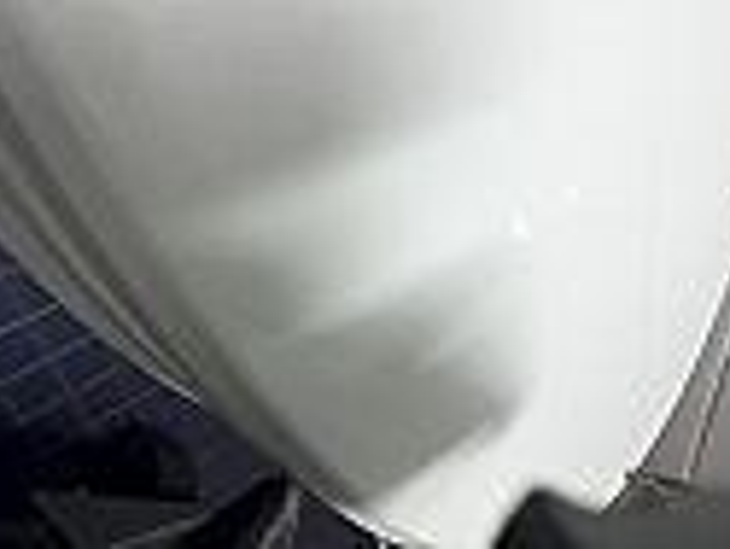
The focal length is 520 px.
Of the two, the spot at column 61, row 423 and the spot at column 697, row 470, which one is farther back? The spot at column 61, row 423 is the farther one.
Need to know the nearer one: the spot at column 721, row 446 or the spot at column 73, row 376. Looks like the spot at column 721, row 446.
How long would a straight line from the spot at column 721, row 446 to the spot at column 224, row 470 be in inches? Best guess: 25.0 inches.
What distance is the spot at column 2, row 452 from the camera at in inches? I'd estimate 21.4 inches.
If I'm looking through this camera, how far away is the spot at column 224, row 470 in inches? 30.7 inches from the camera.
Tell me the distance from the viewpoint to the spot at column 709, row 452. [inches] Roughly 18.8 inches from the viewpoint.
